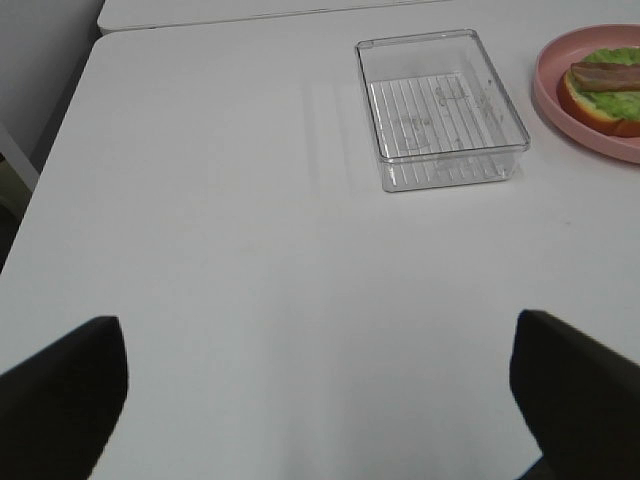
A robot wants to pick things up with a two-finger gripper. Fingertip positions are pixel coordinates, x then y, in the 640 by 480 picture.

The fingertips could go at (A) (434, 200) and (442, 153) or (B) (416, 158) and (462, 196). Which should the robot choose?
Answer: A

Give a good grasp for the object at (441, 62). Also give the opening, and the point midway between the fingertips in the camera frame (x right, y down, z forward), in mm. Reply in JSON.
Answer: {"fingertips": [[463, 103], [510, 89]], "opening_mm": 56, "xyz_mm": [176, -127, 518]}

